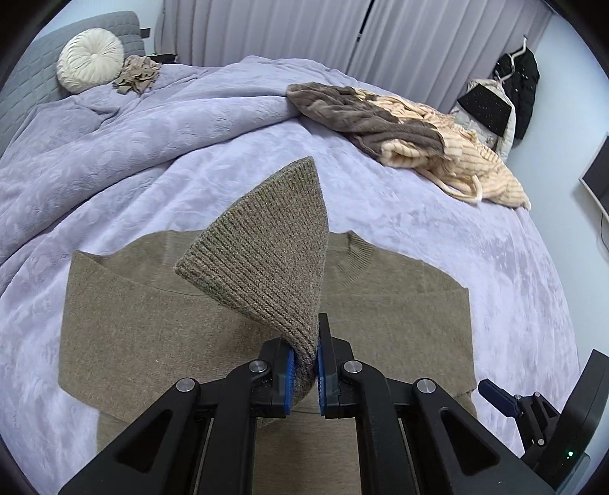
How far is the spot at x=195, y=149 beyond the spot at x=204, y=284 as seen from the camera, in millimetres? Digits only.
288

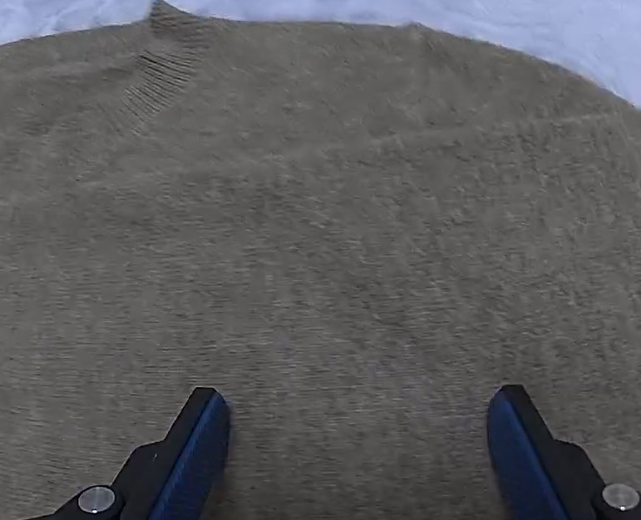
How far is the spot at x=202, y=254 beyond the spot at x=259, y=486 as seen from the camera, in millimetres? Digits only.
24

